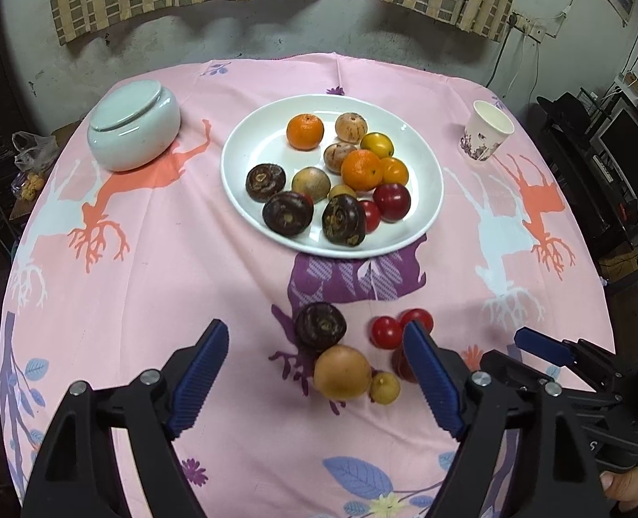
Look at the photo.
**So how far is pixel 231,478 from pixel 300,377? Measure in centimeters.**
About 11.5 cm

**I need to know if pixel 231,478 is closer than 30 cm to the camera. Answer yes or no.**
Yes

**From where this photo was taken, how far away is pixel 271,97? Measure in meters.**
About 0.356 m

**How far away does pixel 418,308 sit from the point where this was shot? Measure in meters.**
About 0.241 m

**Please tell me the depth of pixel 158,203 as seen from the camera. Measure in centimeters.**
About 27.3 cm

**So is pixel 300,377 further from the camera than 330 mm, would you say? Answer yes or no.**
No

